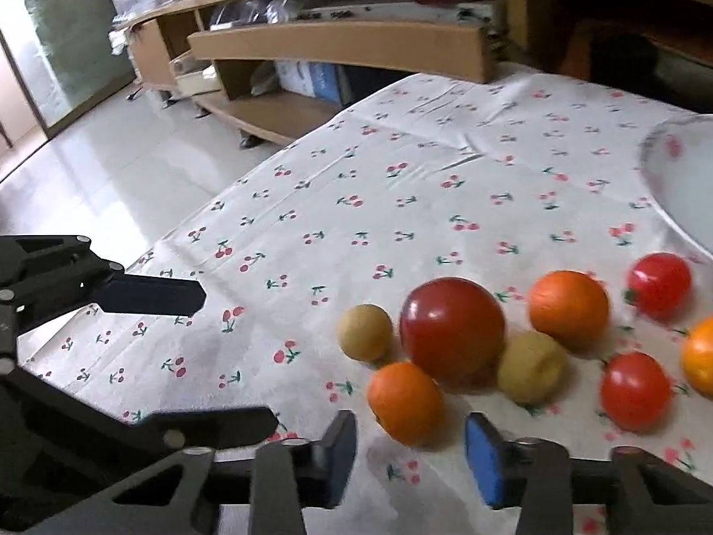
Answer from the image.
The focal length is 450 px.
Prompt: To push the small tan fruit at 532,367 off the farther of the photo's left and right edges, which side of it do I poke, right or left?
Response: right

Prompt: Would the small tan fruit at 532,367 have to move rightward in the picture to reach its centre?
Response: no

